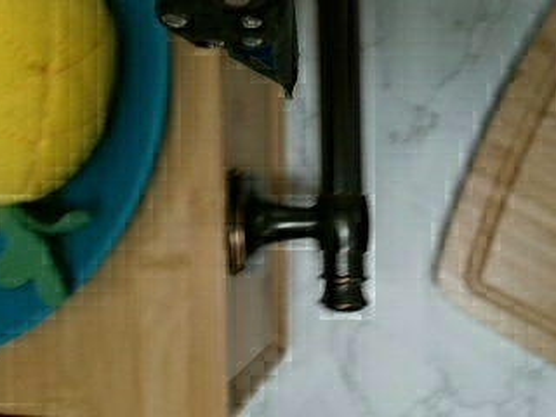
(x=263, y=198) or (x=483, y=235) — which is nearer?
(x=263, y=198)

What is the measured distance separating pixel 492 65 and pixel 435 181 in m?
0.079

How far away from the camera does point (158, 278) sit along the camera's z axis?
22.8 centimetres

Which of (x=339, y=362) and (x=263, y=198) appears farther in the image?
(x=339, y=362)

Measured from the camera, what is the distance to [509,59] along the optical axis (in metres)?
0.317

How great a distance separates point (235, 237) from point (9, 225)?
0.088 metres

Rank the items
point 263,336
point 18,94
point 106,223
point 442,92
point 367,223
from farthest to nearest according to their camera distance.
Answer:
point 442,92
point 263,336
point 367,223
point 106,223
point 18,94

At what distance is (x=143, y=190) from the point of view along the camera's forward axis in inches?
9.03

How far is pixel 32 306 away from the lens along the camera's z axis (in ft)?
0.726

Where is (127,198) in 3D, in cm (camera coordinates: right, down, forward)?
(-5.7, -0.4, 20.9)

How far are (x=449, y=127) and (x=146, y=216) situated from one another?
0.638 ft

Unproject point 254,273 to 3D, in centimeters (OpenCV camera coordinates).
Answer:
(-1.2, 3.4, 28.4)

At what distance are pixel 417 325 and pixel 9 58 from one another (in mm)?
263

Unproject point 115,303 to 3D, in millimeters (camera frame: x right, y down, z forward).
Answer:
(-68, 40, 233)

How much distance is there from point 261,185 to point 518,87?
0.522ft

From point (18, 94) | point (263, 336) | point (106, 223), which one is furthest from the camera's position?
point (263, 336)

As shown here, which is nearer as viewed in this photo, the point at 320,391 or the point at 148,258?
the point at 148,258

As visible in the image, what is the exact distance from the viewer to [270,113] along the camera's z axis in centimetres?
32.5

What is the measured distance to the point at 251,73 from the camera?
0.284m

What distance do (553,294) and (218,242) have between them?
201 millimetres

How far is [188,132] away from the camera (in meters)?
0.225

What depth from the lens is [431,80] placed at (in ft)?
1.075

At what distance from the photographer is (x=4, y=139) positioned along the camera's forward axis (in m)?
0.177
